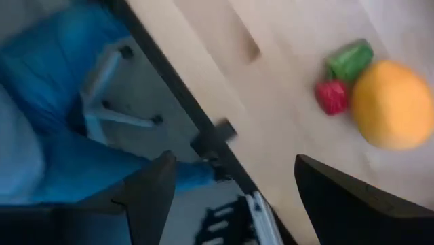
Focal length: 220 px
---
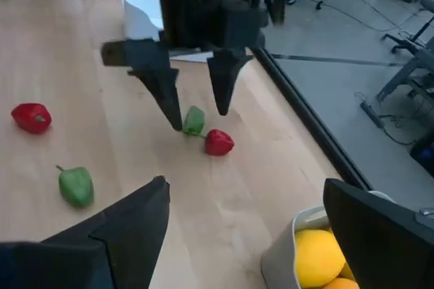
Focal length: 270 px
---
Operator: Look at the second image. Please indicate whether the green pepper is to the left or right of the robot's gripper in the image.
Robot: Left
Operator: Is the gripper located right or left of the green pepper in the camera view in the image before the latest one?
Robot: Left
